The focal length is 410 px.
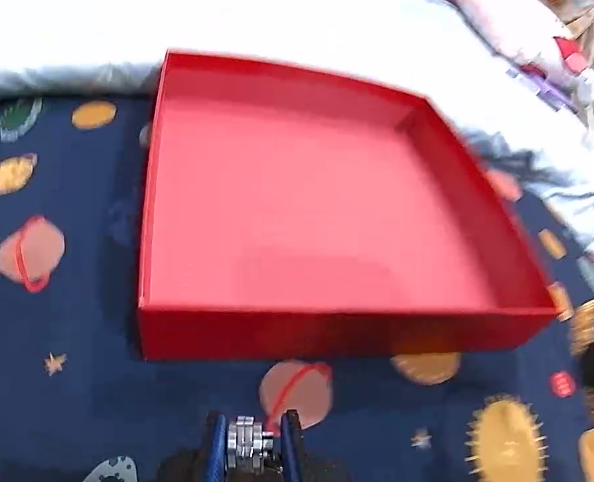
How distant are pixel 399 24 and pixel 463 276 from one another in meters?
0.537

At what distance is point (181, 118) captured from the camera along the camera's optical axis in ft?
1.005

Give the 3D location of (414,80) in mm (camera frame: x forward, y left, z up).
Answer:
(430, -135, 187)

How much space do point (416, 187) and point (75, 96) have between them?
300 millimetres

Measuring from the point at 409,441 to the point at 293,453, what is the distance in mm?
123

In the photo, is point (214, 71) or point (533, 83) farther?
point (533, 83)

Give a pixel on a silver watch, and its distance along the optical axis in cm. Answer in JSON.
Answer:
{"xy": [249, 448], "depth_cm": 10.8}

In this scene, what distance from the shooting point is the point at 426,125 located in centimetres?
37.0

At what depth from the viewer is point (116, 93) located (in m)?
0.310

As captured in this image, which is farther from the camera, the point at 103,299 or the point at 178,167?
the point at 178,167

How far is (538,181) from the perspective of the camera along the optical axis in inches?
19.04

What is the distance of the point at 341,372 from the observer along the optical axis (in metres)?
0.198

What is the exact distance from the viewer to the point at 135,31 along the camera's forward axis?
0.327 meters

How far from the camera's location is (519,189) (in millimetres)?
427

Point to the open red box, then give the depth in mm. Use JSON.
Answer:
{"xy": [337, 333], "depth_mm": 176}

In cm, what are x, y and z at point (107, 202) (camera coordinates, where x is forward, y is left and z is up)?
(23.2, 11.5, 2.7)

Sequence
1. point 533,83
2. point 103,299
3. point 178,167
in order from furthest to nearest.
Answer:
1. point 533,83
2. point 178,167
3. point 103,299

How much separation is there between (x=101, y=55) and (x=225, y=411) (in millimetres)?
290

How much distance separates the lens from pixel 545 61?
80.5cm
